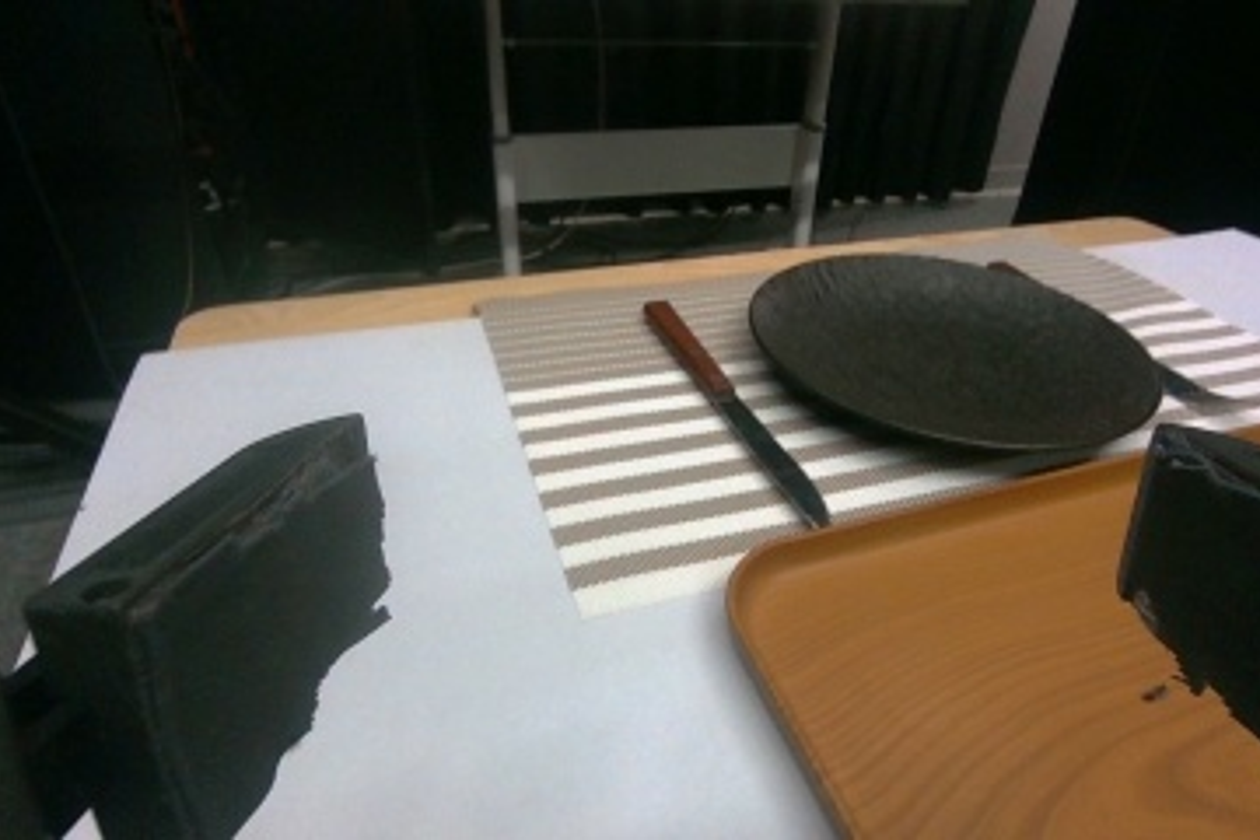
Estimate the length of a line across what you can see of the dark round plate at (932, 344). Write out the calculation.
True size ≈ 20.1 cm
Edge pixels: (752, 318), (1159, 386)
Size in pixels = √((1159 − 752)² + (386 − 318)²) = 413 px
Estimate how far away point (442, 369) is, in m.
0.39
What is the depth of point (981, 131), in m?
2.42
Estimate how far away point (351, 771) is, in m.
0.21
